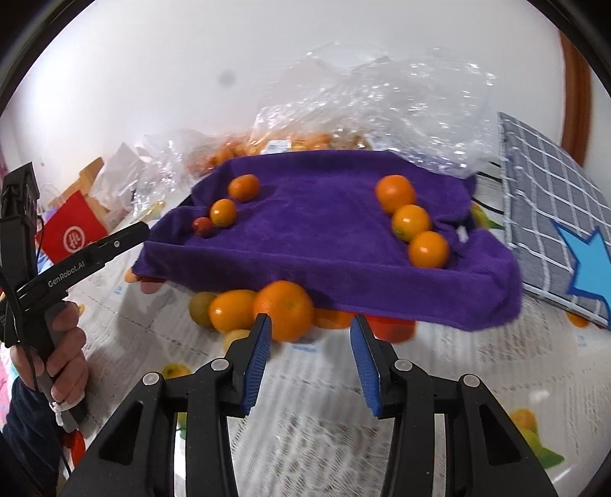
<question>Along the viewing direction, how far away is the table near [474, 350]? Round it.</question>
<answer>12 centimeters.</answer>
<question>Of the spot at pixel [491, 207] and the spot at pixel [224, 91], which lies nearer to the camera?</question>
<answer>The spot at pixel [491, 207].</answer>
<question>What is the true 3D distance from the spot at pixel [491, 207] to the spot at pixel [224, 91]? Round it.</question>
<answer>56 centimeters.</answer>
<question>what depth is the spot at pixel [476, 130] at
Round it.</question>
<answer>21 centimeters.</answer>
<question>Tell me how far into the scene the spot at pixel [326, 379] sits, measured from the camera. Round it.</question>
<answer>13 centimeters.</answer>
<question>Where along the depth axis is the spot at pixel [431, 274], counting from the camera? Round it.</question>
<answer>13 centimeters.</answer>
<question>what's the real distance the table near [474, 350] to the spot at pixel [476, 130]
Round it.</question>
<answer>26 centimeters.</answer>
<question>distance from camera to the spot at pixel [164, 118]? Round it.</question>
<answer>48 centimeters.</answer>
